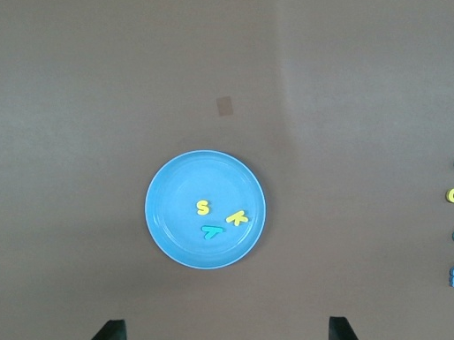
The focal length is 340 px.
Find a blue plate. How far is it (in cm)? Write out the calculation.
Position in the image: (206, 202)
Opposite edges: (145, 209), (265, 209)
Apparent size = 265 - 145 = 120 px
Physical size ≈ 19.7 cm
Distance from the camera = focal length * physical size / apparent size = 340 * 19.7 / 120 = 55.8 cm
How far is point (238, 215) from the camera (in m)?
0.578
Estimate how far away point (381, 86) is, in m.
0.561
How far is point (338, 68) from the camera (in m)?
0.557
